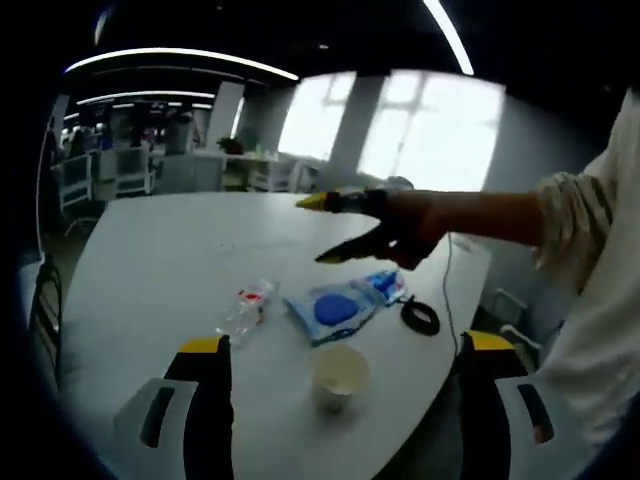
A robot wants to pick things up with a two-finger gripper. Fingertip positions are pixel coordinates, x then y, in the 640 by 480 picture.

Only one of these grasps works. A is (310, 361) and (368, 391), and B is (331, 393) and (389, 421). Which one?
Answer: A

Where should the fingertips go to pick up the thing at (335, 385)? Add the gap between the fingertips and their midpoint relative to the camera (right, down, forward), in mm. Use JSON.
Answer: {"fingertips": [[307, 363], [368, 394]], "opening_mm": 90, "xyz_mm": [-4, 172, 237]}

